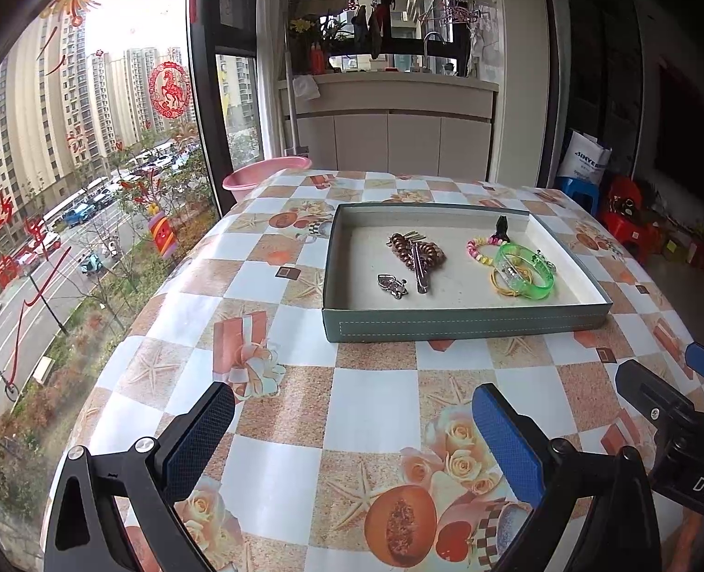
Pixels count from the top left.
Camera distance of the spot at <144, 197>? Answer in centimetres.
73.6
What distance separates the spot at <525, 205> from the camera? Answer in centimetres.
46.5
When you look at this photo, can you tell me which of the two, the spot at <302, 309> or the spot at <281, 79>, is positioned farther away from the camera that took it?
spot at <281, 79>
